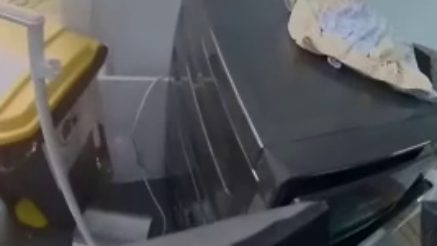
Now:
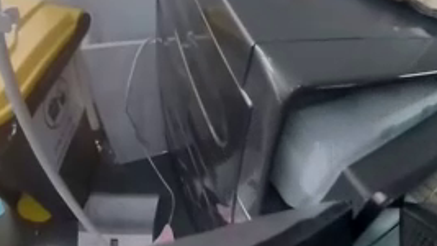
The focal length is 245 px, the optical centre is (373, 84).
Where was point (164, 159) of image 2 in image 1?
[161, 184]
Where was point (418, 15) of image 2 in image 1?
[393, 93]
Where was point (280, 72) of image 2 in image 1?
[281, 167]
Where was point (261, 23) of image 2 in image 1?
[268, 128]
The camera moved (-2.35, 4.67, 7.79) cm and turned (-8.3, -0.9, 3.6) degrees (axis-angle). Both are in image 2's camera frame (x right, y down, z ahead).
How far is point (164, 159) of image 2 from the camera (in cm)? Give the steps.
Match in image 1: (161, 184)
Lens distortion: too large to triangulate
Depth ≈ 71.5 cm
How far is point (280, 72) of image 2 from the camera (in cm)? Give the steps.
Match in image 1: (281, 167)
Lens distortion: too large to triangulate
Depth ≈ 10.7 cm
